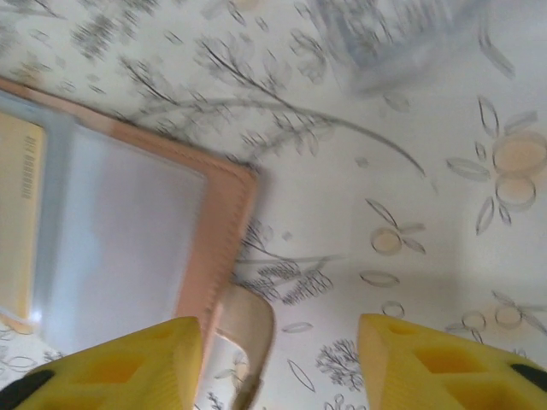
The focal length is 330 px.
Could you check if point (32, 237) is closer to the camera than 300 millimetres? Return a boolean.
True
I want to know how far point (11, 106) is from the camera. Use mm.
140
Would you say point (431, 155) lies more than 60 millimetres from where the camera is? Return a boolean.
True
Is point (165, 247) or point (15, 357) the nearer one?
point (165, 247)
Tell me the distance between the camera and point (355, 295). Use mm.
109
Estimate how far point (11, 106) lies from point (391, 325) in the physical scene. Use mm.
168
